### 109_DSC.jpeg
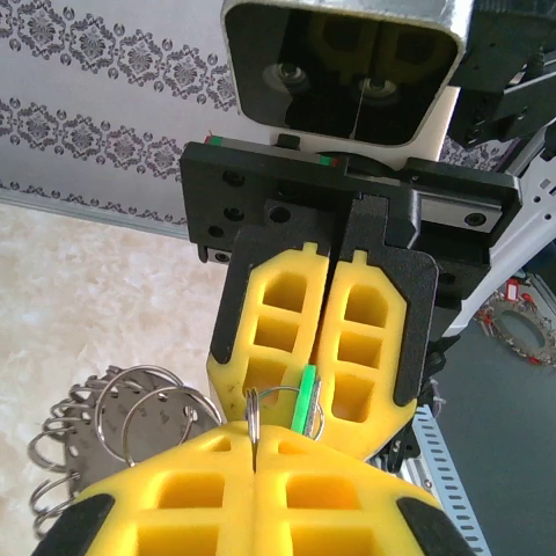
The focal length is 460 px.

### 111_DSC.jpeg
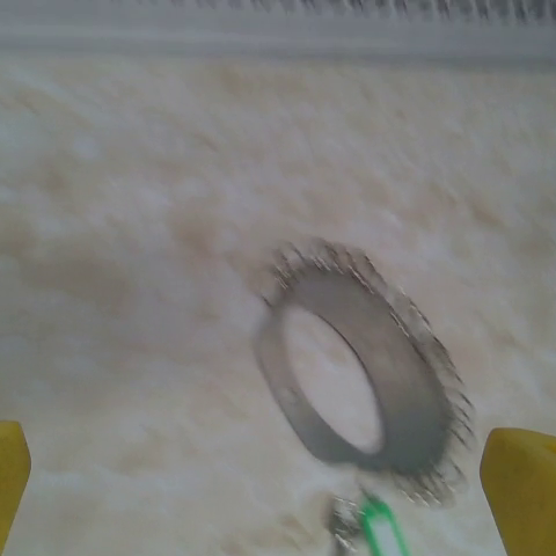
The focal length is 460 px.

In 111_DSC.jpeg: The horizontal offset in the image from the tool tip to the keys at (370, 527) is 71 mm to the right.
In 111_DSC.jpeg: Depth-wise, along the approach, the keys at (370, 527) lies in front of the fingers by 114 mm.
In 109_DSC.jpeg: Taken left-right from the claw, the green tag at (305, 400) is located 11 mm to the right.
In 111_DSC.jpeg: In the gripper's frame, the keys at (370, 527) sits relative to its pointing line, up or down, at 184 mm down.
